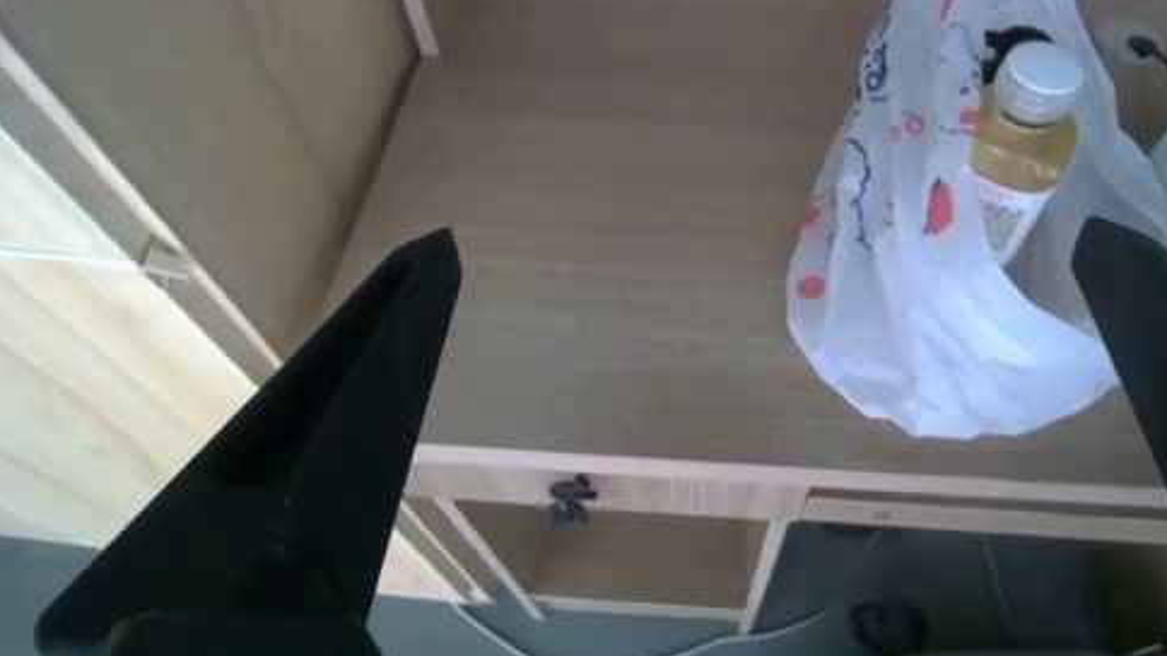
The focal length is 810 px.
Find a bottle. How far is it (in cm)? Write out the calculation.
Position in the image: (1023, 136)
Endpoints: (975, 142), (1067, 162)
Apparent size = √((1067 - 975)² + (162 - 142)²) = 94 px
Actual size ≈ 4.7 cm
Depth = focal length · actual size / apparent size = 810 · 4.7 / 94 = 40.5 cm
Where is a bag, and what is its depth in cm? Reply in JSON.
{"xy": [965, 355], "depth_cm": 38.4}
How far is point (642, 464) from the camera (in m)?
0.441
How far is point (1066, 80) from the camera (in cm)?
36.3
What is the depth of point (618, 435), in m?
0.445
